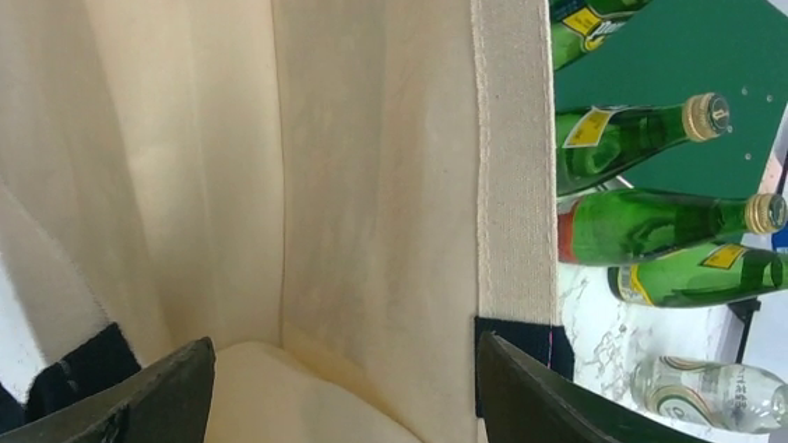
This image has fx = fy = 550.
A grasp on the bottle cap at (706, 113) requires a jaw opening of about 2.7 cm.
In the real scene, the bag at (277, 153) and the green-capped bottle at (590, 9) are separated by 24.2 cm, point to point.
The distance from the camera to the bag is 39.1 cm.
